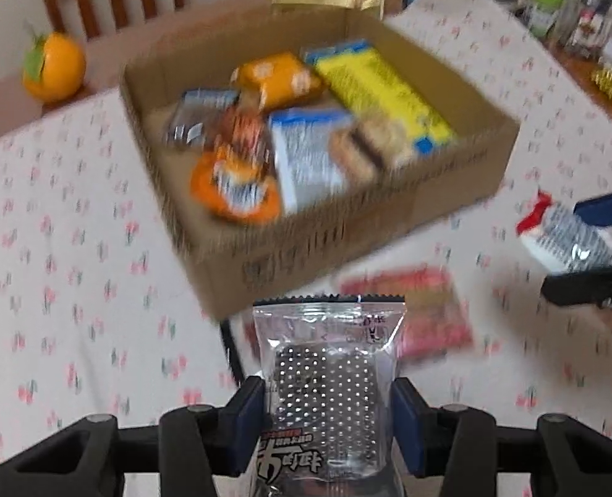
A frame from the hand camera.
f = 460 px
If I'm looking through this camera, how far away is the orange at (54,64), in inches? Looks like 17.0 in.
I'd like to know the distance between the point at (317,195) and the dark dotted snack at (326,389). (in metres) The distance is about 0.201 m.
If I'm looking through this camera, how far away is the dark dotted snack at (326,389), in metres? Looks like 0.145 m.
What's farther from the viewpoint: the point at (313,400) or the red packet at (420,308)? I'd go with the red packet at (420,308).
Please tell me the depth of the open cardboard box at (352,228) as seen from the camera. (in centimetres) The camera is 29.0 cm from the open cardboard box at (352,228).
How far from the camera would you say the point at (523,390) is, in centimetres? Roughly 26.3 cm.
